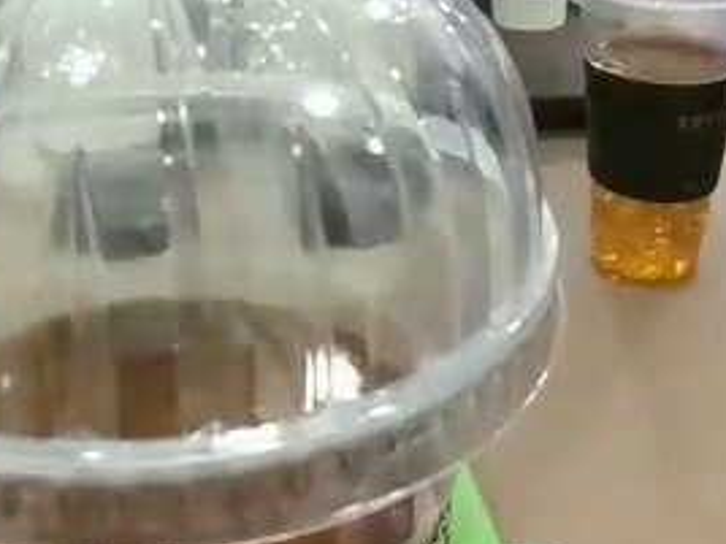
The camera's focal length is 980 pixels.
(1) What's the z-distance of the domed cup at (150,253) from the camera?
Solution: 0.084 meters
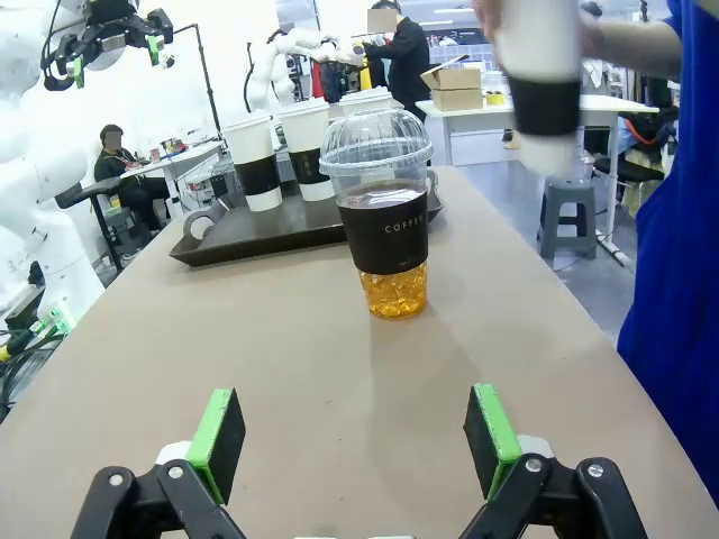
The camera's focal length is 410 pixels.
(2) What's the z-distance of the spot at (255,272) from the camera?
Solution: 0.500 meters
